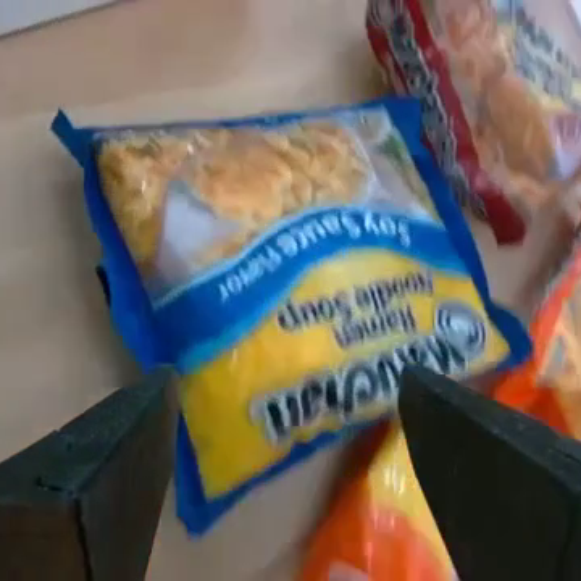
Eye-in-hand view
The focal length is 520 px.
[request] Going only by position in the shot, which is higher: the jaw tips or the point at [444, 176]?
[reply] the point at [444, 176]
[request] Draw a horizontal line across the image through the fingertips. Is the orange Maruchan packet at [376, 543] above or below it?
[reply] below
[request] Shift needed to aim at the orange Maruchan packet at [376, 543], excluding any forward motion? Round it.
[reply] 3 cm right, 6 cm down
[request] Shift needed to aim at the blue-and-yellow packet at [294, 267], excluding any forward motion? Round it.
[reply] 0 cm right, 1 cm up
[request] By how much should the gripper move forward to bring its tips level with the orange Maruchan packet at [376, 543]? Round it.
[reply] 2 cm
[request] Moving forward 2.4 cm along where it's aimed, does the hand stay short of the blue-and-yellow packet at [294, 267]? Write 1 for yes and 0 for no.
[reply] 1
